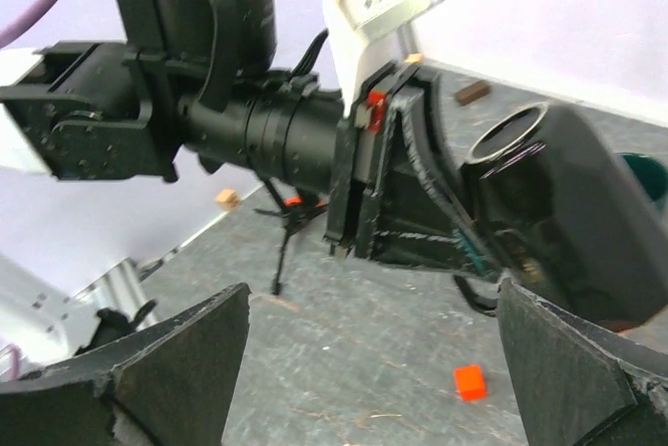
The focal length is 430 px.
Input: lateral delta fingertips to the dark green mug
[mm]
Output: Right by 299 millimeters
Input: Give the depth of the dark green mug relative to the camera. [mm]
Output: 464 millimeters
